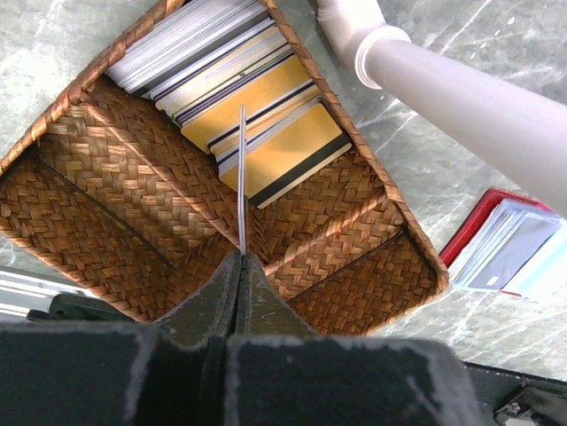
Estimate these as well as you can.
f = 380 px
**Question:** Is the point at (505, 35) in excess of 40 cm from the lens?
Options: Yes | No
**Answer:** No

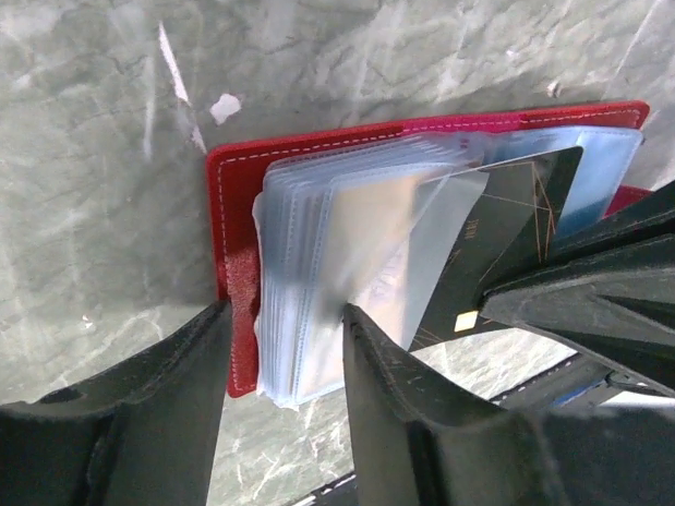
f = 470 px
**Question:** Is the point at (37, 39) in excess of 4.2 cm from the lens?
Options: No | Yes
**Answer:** Yes

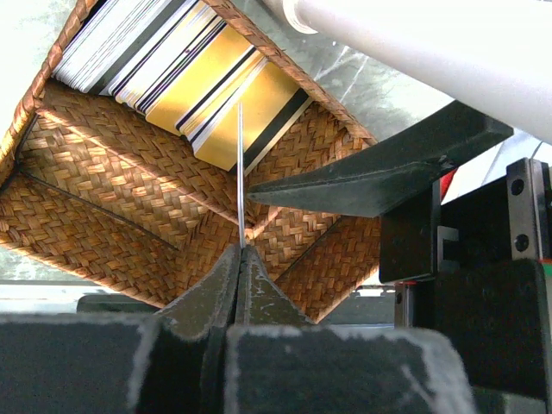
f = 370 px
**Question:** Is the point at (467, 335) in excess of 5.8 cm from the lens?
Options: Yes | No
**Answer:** Yes

